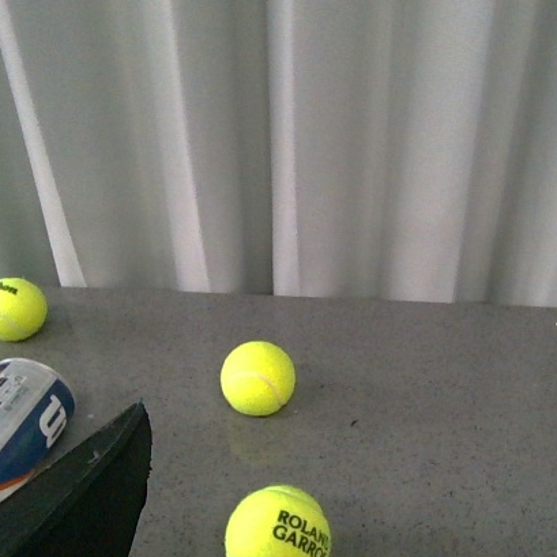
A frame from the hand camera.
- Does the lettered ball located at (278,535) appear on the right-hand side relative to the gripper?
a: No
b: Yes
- a: No
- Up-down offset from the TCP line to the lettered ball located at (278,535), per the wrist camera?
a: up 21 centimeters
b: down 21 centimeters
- b: down 21 centimeters
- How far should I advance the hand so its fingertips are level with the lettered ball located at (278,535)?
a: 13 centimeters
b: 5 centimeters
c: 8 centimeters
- a: 13 centimeters
